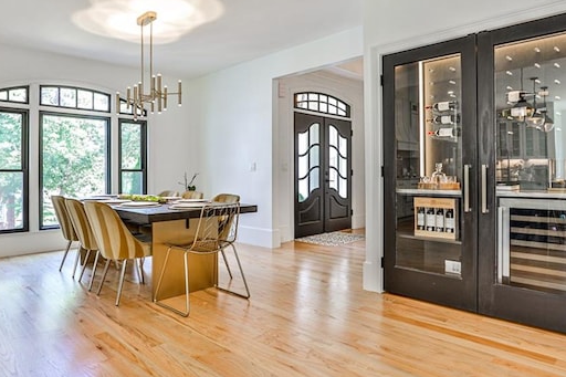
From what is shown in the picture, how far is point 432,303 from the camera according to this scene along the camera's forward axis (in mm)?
3262

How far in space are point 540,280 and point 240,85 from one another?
4748 mm

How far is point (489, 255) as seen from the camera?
9.73 ft

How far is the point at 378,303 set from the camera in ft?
10.8

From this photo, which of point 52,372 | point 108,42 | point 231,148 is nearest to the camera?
point 52,372

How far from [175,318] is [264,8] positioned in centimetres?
308

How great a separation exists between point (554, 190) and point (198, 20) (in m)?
3.65

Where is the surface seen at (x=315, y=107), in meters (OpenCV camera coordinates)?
(0.56, -1.39, 6.83)

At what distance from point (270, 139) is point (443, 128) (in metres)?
2.95

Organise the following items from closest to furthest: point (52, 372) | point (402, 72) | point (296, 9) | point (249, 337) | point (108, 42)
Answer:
point (52, 372)
point (249, 337)
point (402, 72)
point (296, 9)
point (108, 42)

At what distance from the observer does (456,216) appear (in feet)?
10.5

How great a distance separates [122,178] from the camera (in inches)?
244

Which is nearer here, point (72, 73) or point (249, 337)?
point (249, 337)

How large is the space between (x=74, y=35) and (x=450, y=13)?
4.19 metres

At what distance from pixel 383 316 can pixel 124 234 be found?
6.85 ft

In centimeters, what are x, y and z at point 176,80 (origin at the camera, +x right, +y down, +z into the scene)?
(-190, -193, 696)

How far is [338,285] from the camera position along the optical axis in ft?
12.5

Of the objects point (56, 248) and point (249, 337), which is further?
point (56, 248)

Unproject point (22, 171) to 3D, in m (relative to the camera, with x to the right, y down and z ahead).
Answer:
(-3.51, -0.22, 5.24)

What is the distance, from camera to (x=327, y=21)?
14.6ft

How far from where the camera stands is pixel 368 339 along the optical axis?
2569mm

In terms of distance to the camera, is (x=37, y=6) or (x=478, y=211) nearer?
(x=478, y=211)

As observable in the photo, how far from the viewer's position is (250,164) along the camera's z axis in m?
6.10
